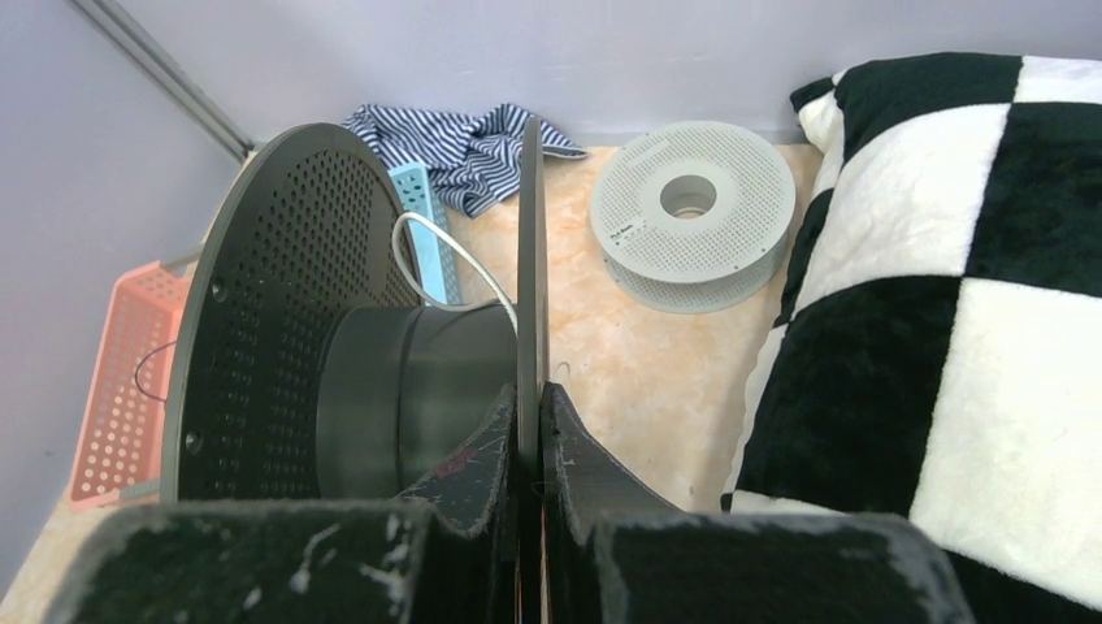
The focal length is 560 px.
Query: The arm nudges the grey spool @ (x=694, y=191) directly toward the black perforated spool @ (x=296, y=263). In which image direction does the grey spool @ (x=694, y=191) move, right or left?
1) right
2) left
Result: 2) left
Query: If I exchange the positions of the grey spool @ (x=694, y=191) and the black perforated spool @ (x=296, y=263), which way does the grey spool @ (x=694, y=191) travel in this photo, right or left?
1) right
2) left
Result: 2) left
Query: Would a student be correct in claiming the camera is closer to the black perforated spool @ (x=296, y=263) than to the grey spool @ (x=694, y=191)?
1) yes
2) no
Result: 1) yes
